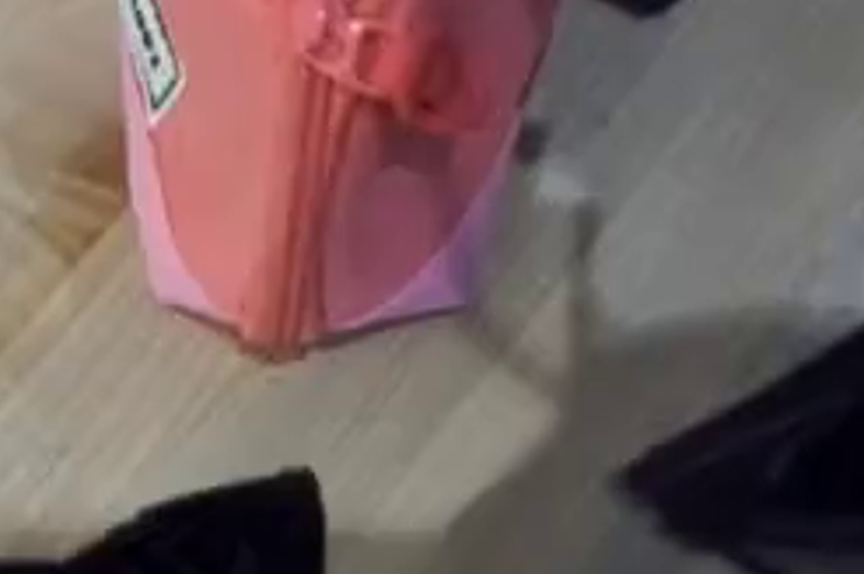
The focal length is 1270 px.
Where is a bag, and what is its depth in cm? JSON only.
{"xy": [323, 85], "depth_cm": 21.8}
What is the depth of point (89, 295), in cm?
29.8
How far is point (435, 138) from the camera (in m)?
0.244
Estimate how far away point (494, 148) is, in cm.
27.3
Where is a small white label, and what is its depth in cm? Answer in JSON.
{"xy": [155, 54], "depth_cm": 25.9}
